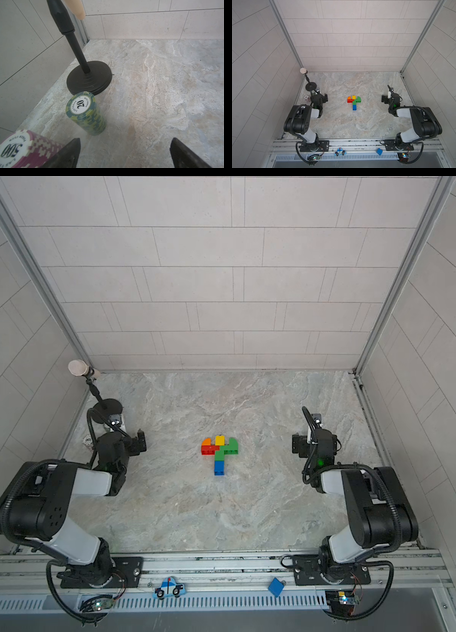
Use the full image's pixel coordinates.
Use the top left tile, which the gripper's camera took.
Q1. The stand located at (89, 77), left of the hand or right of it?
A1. Left.

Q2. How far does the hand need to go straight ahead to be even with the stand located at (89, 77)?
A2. Something like 0.152 metres.

